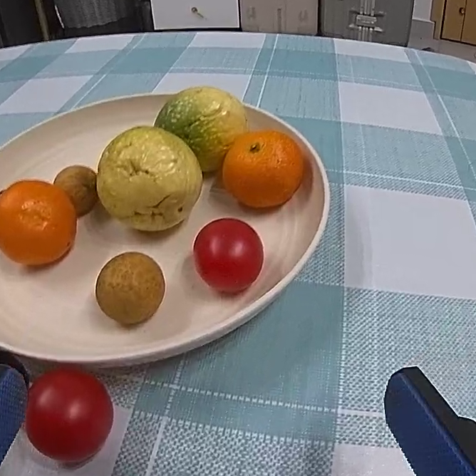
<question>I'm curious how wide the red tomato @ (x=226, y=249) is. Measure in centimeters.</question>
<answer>approx. 2.8 centimeters</answer>
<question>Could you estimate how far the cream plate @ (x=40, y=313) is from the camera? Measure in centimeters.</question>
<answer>approx. 18.5 centimeters</answer>
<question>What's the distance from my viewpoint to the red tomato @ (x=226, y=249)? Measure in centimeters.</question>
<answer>approx. 17.0 centimeters</answer>
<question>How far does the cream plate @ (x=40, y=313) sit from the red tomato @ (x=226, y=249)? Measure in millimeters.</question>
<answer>approx. 88 millimeters</answer>
